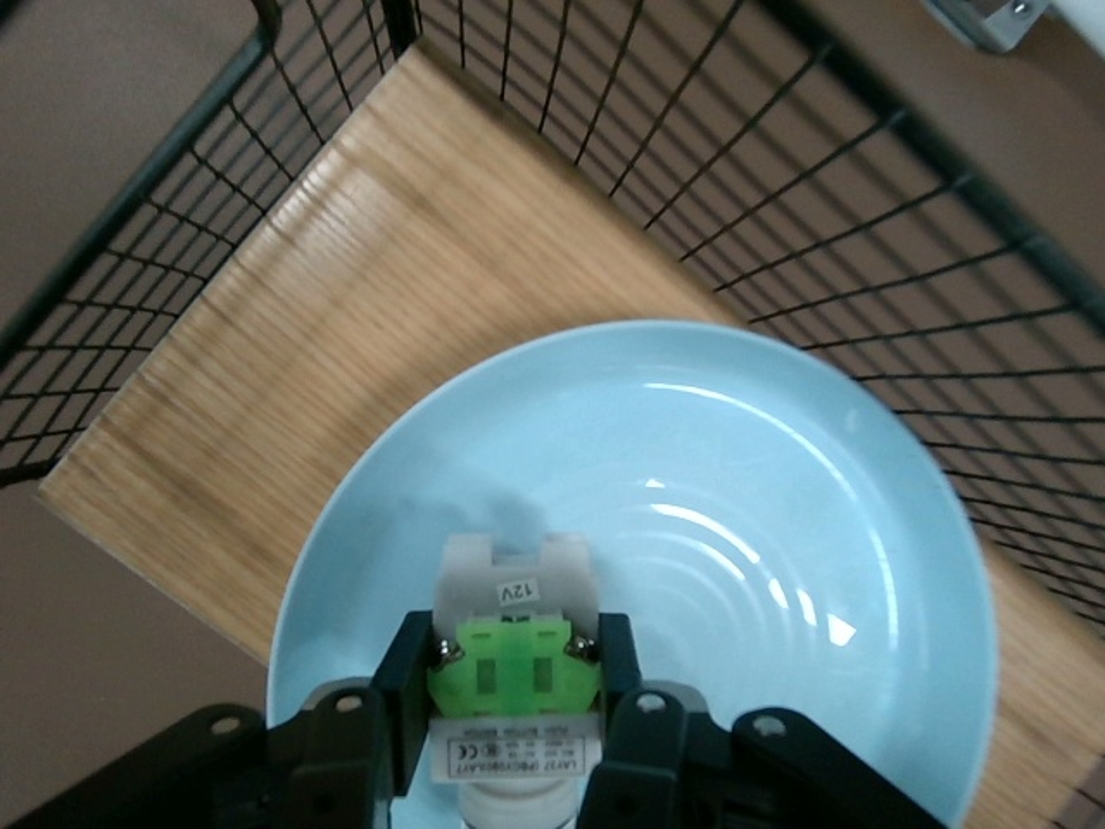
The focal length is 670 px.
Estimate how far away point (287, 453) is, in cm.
17.2
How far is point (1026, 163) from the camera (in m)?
0.37
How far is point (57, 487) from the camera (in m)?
0.17
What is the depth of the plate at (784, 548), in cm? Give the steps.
Real size ~ 16.6 cm
Edges: (331, 501), (989, 597)
Size in the image = sqrt((989 - 331)**2 + (597 - 501)**2) = 665 px
Distance = focal length * real size / size in the image = 670 * 16.6 / 665 = 16.7 cm
